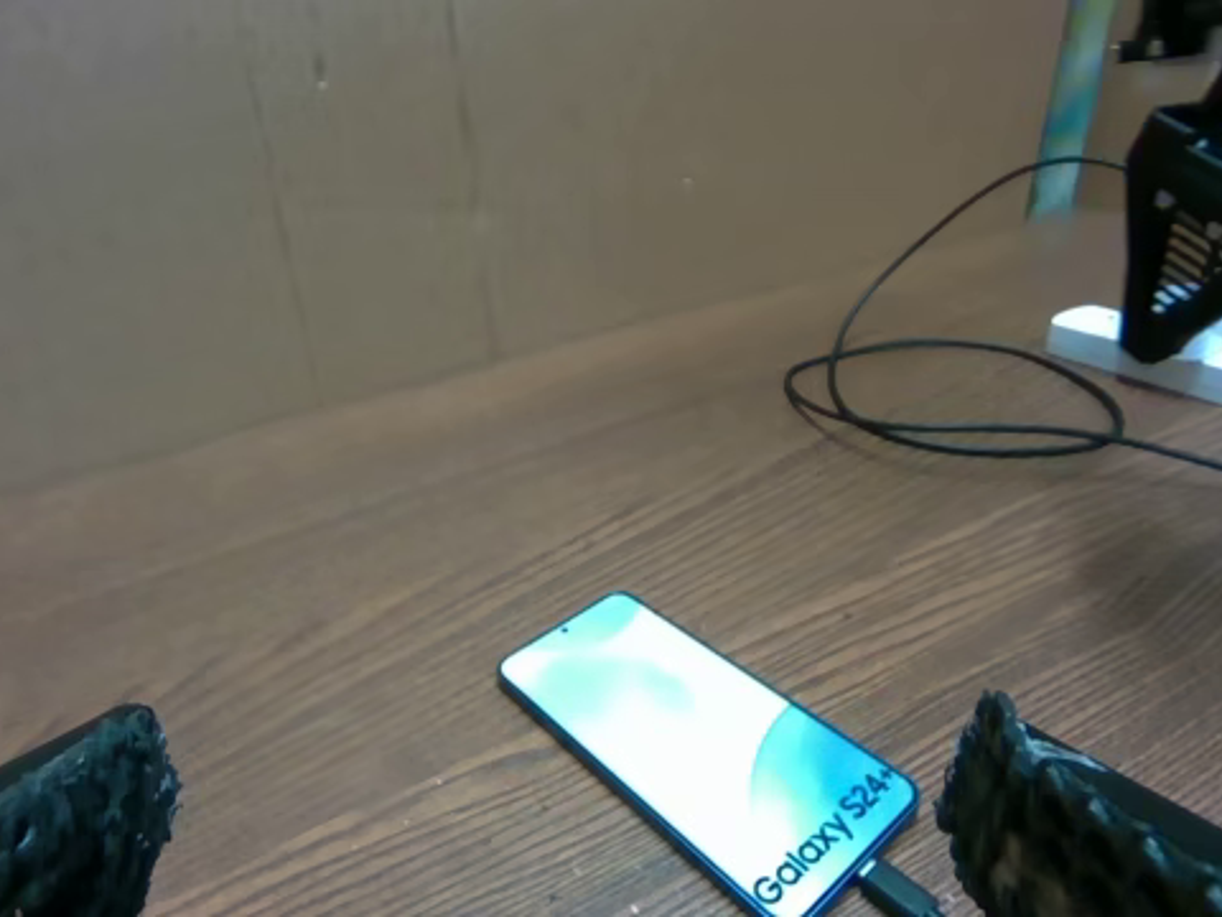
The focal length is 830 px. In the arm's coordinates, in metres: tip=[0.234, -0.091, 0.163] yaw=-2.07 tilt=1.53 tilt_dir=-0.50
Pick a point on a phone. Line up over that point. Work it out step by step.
Phone: at (780, 803)
Going straight down, the gripper lands: below the image
Offset right in the image ≈ 0.059 m
Offset up in the image ≈ 0.123 m
Image right, in the arm's axes = (cos(yaw), sin(yaw)) = (cos(-2.07), sin(-2.07)) = (-0.479, -0.878)
Image up, in the arm's axes = (-sin(yaw), cos(yaw)) = (0.878, -0.479)
Move = offset right × image right + offset up × image up = 0.059 × (-0.479, -0.878) + 0.123 × (0.878, -0.479) = (0.080, -0.111) m
New position = tip + move = (0.234, -0.091) + (0.080, -0.111) = (0.314, -0.202) m
Distance to move = √(0.080² + (-0.111)²) = 0.137 m
Lined up to begin with (within 0.02 m)? 0.137 ≥ 0.02, so no
